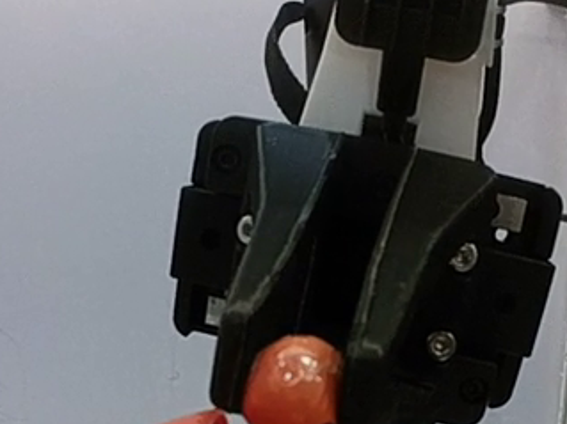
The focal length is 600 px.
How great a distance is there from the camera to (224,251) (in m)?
0.166

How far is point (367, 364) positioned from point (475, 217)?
58 millimetres

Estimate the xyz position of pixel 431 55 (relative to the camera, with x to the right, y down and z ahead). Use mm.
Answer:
(35, -38, 140)

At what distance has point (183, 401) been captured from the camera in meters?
0.810

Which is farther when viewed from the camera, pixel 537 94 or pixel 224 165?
pixel 537 94

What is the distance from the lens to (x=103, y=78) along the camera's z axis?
0.833 meters

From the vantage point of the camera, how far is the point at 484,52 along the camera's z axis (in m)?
0.148

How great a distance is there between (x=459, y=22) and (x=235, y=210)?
7.6 cm

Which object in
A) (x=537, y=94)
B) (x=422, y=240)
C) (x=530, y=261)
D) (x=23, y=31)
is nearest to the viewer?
(x=422, y=240)

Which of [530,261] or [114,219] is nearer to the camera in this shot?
[530,261]

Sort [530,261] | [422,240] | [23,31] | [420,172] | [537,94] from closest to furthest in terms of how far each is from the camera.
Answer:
[422,240]
[420,172]
[530,261]
[537,94]
[23,31]

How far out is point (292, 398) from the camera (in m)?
0.074

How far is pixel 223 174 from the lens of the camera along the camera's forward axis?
16.2 centimetres

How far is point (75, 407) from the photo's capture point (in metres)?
0.825

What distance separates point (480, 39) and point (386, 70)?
0.085ft

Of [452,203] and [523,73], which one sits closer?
[452,203]

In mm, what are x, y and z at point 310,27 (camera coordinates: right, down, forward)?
(10, -74, 232)

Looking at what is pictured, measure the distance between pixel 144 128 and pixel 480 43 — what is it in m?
0.726

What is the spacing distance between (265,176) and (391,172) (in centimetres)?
3.9

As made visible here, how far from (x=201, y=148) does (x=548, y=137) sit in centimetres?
72.7

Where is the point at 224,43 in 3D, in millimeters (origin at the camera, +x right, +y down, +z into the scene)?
(-81, -237, 817)

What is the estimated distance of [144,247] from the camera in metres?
0.820

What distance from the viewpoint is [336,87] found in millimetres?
164
